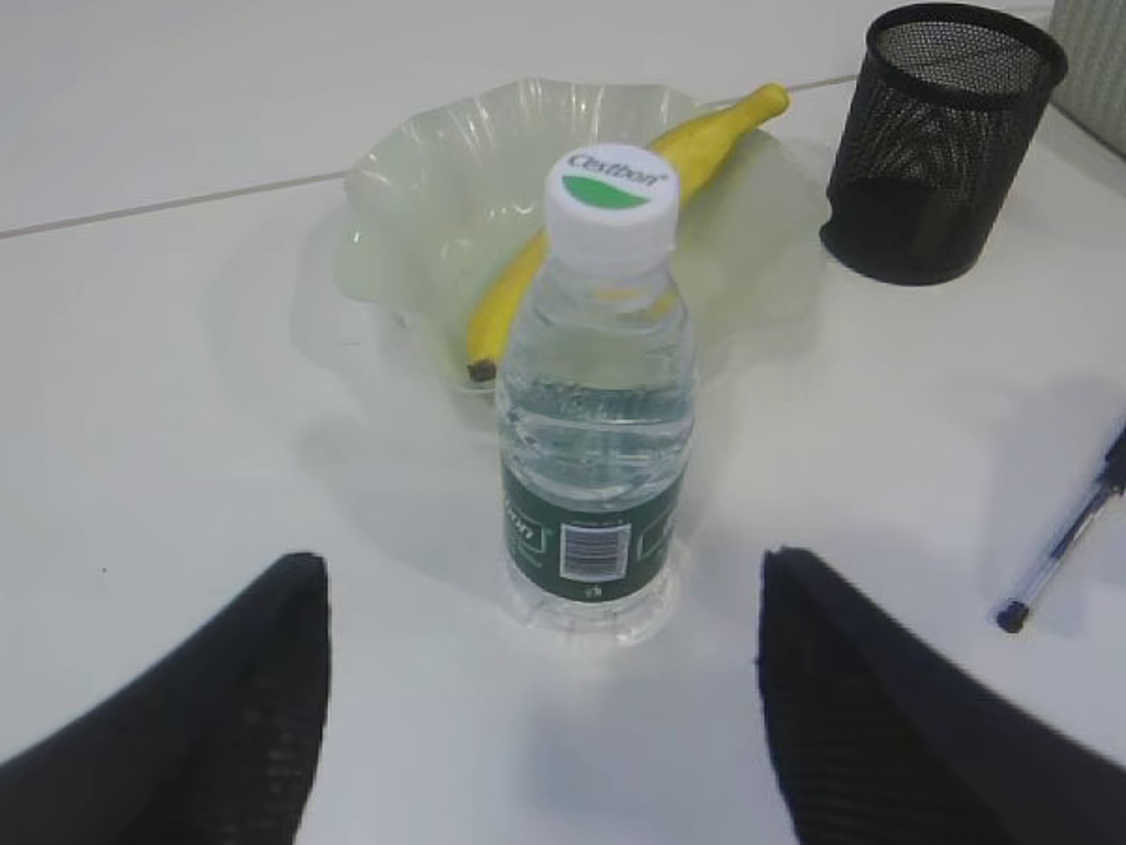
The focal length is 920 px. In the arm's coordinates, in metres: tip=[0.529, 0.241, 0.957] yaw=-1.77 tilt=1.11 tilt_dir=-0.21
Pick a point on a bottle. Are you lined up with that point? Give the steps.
Bottle: pixel (596, 405)
Going straight down, the gripper lands: below the image
Offset right in the image: about 0.017 m
Offset up in the image: about 0.100 m
Image right, in the arm's axes = (cos(yaw), sin(yaw)) = (cos(-1.77), sin(-1.77)) = (-0.198, -0.980)
Image up, in the arm's axes = (-sin(yaw), cos(yaw)) = (0.980, -0.198)
Move = offset right * image right + offset up * image up = 0.017 * (-0.198, -0.980) + 0.100 * (0.980, -0.198) = (0.095, -0.036) m
Goal = tip + move = (0.529, 0.241) + (0.095, -0.036) = (0.624, 0.205) m
Distance to move = sqrt(0.095^2 + (-0.036)^2) = 0.102 m
Lined up (within 0.02 m)? 0.102 >= 0.02, so no
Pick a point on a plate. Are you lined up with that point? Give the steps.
Plate: pixel (416, 162)
Going straight down, the gripper lands: below the image
Offset right in the image: about -0.055 m
Offset up in the image: about 0.313 m
Image right, in the arm's axes = (cos(yaw), sin(yaw)) = (cos(-1.77), sin(-1.77)) = (-0.198, -0.980)
Image up, in the arm's axes = (-sin(yaw), cos(yaw)) = (0.980, -0.198)
Move = offset right * image right + offset up * image up = -0.055 * (-0.198, -0.980) + 0.313 * (0.980, -0.198) = (0.318, -0.008) m
Goal = tip + move = (0.529, 0.241) + (0.318, -0.008) = (0.847, 0.233) m
Distance to move = sqrt(0.318^2 + (-0.008)^2) = 0.318 m
Lined up (within 0.02 m)? 0.318 >= 0.02, so no
